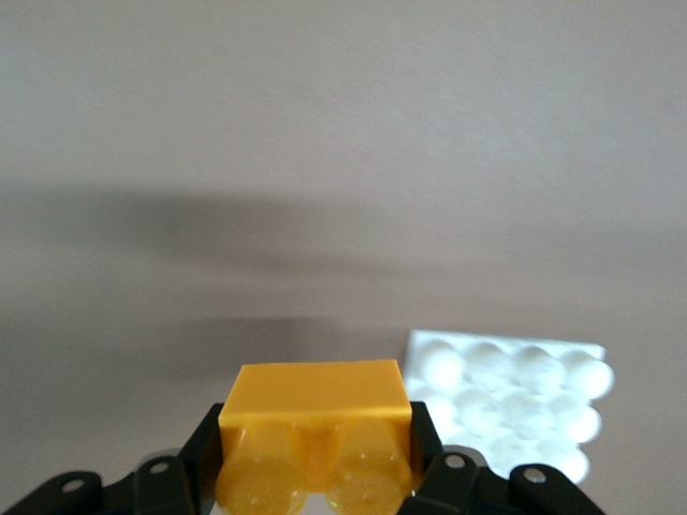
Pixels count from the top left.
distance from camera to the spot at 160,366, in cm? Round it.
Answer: It's roughly 26 centimetres from the lens.
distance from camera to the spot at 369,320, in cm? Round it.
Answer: It's roughly 26 centimetres from the lens.
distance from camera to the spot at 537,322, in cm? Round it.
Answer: It's roughly 27 centimetres from the lens.
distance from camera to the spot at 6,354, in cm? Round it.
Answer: It's roughly 25 centimetres from the lens.
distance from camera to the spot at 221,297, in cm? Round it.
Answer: It's roughly 25 centimetres from the lens.
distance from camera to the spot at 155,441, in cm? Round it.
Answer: It's roughly 27 centimetres from the lens.
